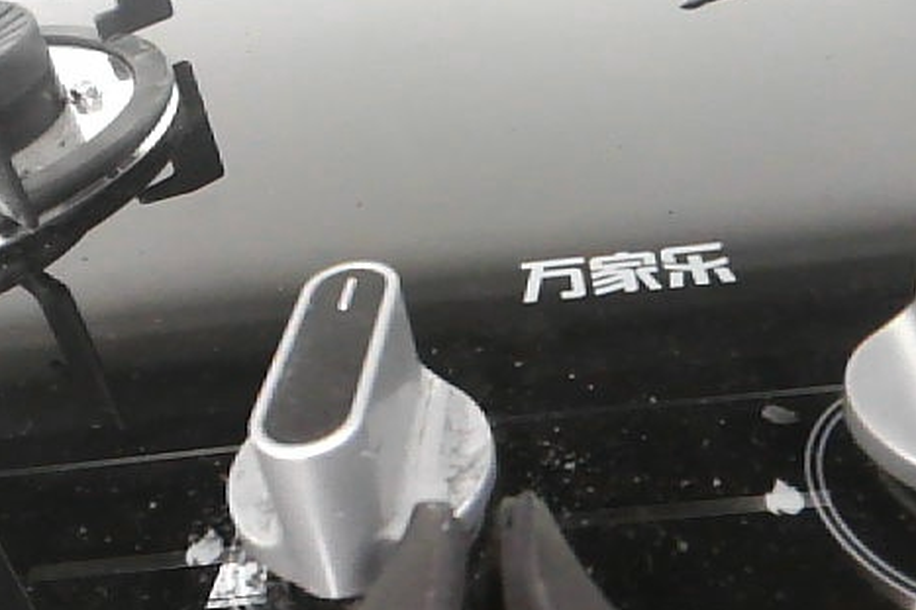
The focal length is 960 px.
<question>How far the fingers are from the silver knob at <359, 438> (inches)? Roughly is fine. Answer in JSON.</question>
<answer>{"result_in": 1}</answer>
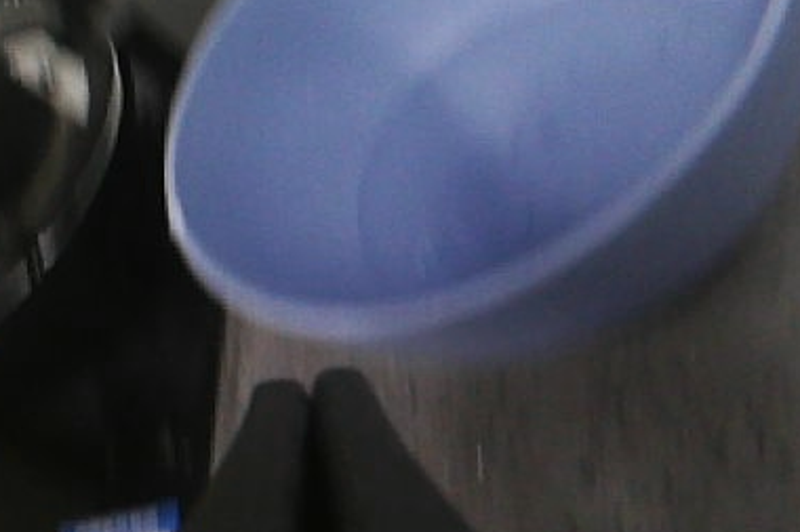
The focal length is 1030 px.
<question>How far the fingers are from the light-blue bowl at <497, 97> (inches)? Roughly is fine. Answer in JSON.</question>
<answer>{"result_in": 7}</answer>
